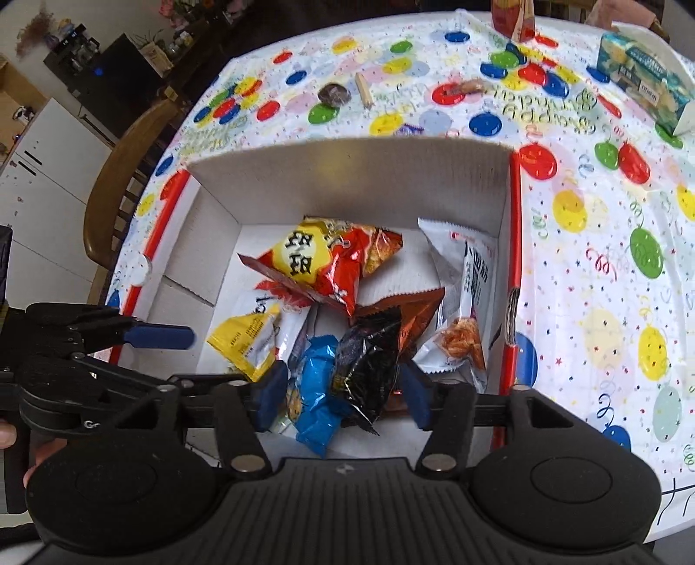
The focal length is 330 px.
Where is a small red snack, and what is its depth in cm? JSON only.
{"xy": [322, 260], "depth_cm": 22.2}
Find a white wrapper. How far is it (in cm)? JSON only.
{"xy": [464, 254], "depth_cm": 21.7}
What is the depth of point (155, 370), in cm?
25.3
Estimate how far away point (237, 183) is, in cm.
28.0
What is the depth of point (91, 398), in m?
0.099
